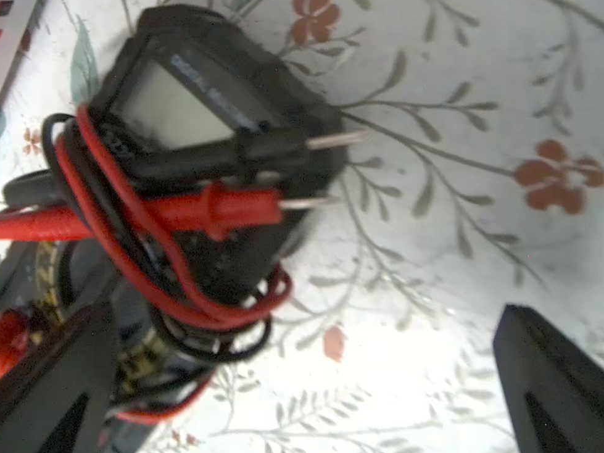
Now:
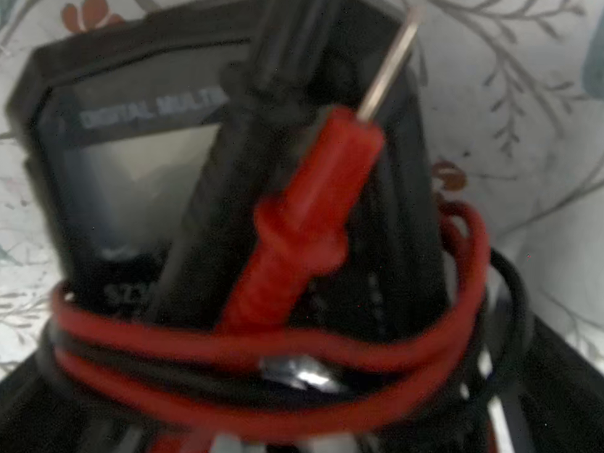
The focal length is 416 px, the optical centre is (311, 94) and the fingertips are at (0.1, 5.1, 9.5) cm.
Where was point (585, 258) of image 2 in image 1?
out of view
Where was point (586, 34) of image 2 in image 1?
out of view
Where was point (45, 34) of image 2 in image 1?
[277, 13]
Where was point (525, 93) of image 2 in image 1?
out of view
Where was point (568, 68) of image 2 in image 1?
out of view
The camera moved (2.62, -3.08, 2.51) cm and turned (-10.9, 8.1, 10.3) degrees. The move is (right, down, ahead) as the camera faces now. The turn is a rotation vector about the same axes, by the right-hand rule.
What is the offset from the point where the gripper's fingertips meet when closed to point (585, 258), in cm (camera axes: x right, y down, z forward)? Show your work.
In image 1: out of view, so can't triangulate
Depth by eye ≈ 9.2 cm
Right of the camera ≈ 6.1 cm
Down from the camera ≈ 3.4 cm
Offset = (right, down, depth) - fingertips = (6.1, 3.4, 9.2) - (0.1, 5.1, 9.5) = (6.0, -1.7, -0.3) cm
If I closed now, would that point be between the fingertips? no
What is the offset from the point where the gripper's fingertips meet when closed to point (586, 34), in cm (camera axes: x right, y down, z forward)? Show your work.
In image 1: out of view, so can't triangulate
Depth by eye ≈ 7.9 cm
Right of the camera = (x - centre x) × depth / focal length = (586 - 311) × 7.9 / 416 = 5.2 cm
Down from the camera = (y - centre y) × depth / focal length = (34 - 94) × 7.9 / 416 = -1.1 cm
Offset = (right, down, depth) - fingertips = (5.2, -1.1, 7.9) - (0.1, 5.1, 9.5) = (5.1, -6.2, -1.6) cm
If I closed now, would that point be between the fingertips? no
